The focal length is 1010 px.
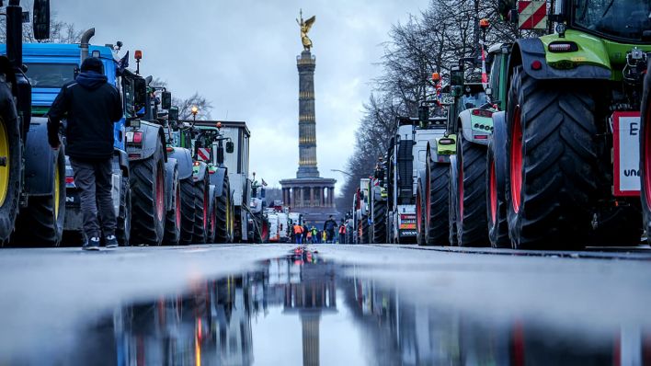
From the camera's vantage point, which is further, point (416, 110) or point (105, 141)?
point (416, 110)

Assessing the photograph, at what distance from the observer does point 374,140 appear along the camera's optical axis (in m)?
59.3

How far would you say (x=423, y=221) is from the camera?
1606 cm

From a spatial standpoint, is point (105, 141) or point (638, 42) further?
point (105, 141)

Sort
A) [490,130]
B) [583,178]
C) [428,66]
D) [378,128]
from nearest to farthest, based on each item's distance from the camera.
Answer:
[583,178] < [490,130] < [428,66] < [378,128]

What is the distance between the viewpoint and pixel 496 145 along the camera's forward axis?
31.5 feet

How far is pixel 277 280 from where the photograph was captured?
12.6 ft

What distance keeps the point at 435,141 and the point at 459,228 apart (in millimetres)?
3365

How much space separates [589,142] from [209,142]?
20765 mm

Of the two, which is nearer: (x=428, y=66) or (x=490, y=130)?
(x=490, y=130)

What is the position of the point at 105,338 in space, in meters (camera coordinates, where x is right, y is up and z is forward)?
(-0.40, -0.29, 1.86)

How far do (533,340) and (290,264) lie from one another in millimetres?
3931

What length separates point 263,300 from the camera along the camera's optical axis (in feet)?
9.37

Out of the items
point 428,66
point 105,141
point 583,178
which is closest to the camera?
point 583,178

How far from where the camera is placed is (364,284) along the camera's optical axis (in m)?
3.51

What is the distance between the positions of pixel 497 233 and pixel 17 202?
4423mm

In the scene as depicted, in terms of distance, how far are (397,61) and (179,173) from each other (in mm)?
26722

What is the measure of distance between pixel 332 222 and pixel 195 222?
5528cm

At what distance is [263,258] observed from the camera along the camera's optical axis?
6652mm

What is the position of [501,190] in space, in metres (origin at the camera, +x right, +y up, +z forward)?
(1.61, -0.07, 9.27)

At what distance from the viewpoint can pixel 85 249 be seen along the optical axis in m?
8.57

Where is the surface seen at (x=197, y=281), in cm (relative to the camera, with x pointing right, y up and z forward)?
(-48, -37, 378)

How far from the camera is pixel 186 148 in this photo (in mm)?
21812
